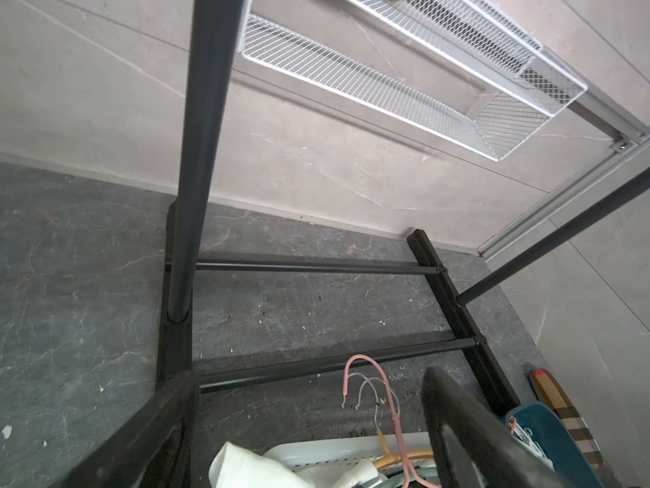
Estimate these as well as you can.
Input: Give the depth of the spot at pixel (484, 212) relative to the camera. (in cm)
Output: 77 cm.
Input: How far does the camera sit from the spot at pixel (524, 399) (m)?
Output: 0.59 m.
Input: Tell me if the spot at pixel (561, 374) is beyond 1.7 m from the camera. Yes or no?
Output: No.
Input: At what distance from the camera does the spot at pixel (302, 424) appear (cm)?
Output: 37 cm.
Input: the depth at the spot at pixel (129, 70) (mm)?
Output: 350 mm.
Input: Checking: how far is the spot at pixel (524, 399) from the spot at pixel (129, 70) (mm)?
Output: 877 mm.
